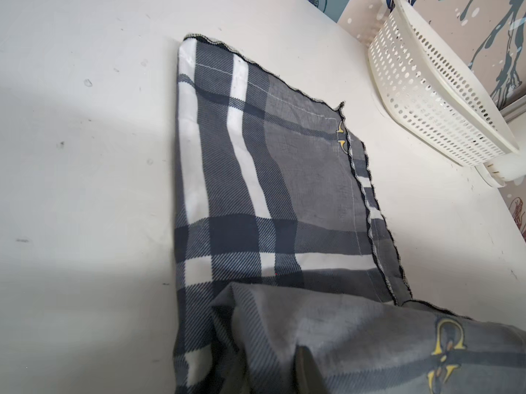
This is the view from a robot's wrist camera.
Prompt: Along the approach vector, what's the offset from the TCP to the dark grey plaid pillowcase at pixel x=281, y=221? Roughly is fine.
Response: 10 cm

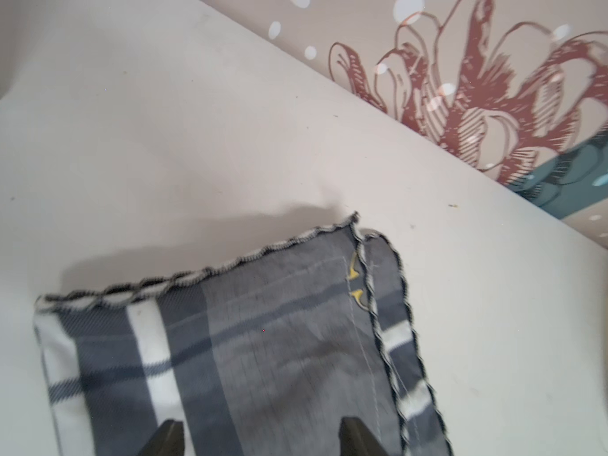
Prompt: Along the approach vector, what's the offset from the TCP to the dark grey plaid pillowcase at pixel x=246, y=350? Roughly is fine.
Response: 7 cm

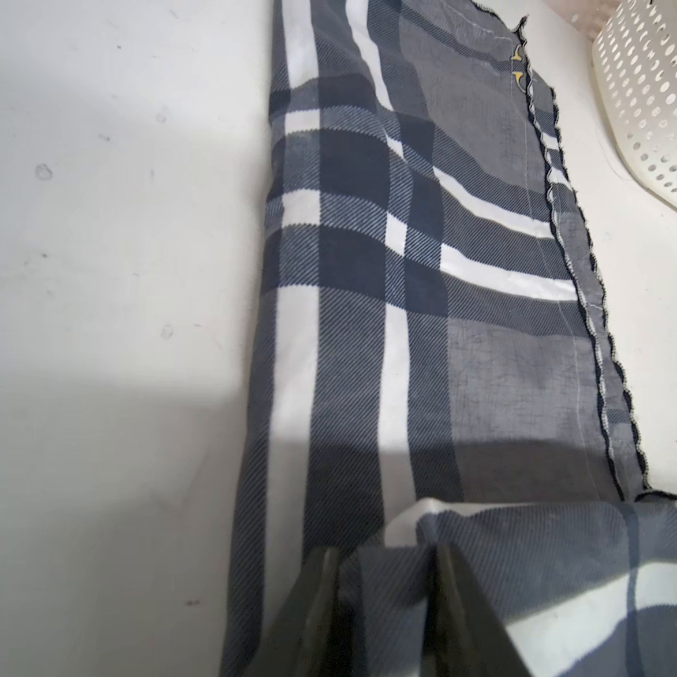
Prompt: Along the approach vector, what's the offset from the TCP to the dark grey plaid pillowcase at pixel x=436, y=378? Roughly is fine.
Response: 7 cm

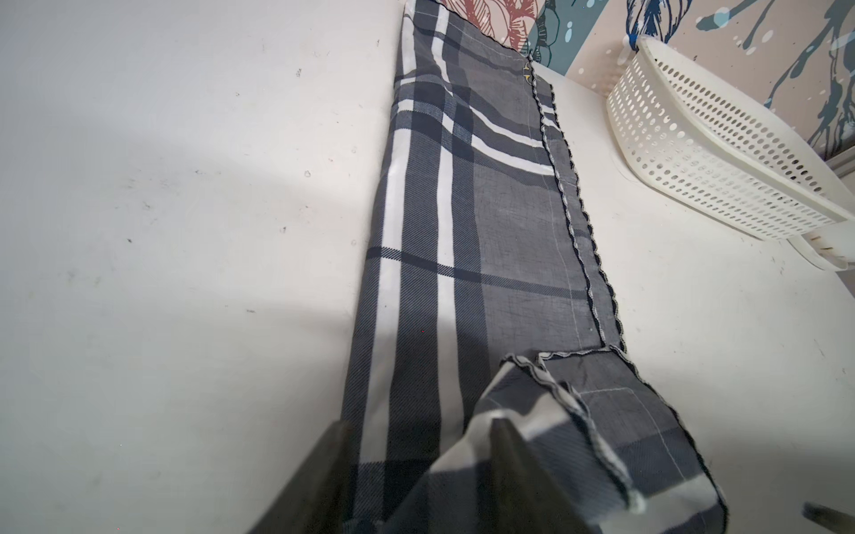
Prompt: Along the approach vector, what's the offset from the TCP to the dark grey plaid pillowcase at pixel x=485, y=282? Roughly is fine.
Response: 12 cm

